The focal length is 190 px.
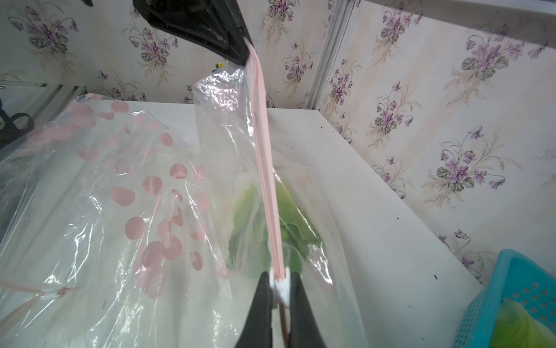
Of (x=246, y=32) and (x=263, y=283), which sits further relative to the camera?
(x=246, y=32)

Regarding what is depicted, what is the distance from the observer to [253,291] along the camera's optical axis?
24.9 centimetres

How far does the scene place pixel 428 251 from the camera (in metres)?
0.400

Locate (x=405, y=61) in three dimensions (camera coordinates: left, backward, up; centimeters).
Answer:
(-32.5, -50.3, 26.8)

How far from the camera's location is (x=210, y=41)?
0.137 m

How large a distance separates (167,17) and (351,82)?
0.637 metres

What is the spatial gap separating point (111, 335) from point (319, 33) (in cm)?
83.1

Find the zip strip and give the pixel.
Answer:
(264, 168)

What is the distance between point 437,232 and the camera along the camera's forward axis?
471 millimetres

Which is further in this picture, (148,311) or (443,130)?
(443,130)

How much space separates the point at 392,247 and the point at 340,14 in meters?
0.672

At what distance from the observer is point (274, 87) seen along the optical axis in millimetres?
732

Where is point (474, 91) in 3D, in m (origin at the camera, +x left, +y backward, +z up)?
(-0.395, -0.396, 0.155)

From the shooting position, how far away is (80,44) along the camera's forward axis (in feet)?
1.571

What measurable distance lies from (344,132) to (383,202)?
30.0 cm

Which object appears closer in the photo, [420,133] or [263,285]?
[263,285]

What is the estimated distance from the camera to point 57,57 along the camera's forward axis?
478 mm

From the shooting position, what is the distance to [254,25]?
0.591m
